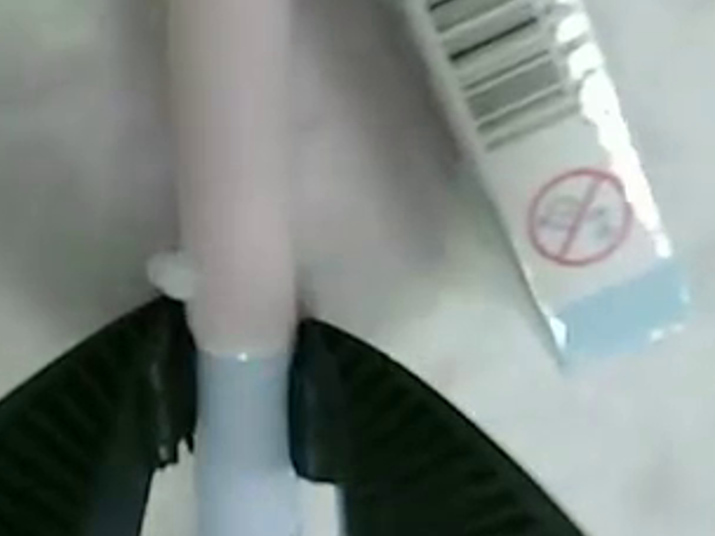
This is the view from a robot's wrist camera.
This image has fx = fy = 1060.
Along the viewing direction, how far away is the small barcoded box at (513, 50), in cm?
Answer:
9.8
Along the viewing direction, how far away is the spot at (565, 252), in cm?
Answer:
10.8
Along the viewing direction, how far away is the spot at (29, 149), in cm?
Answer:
10.7
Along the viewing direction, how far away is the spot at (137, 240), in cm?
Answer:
11.2
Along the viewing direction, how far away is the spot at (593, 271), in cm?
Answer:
11.0
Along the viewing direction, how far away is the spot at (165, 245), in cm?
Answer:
11.3
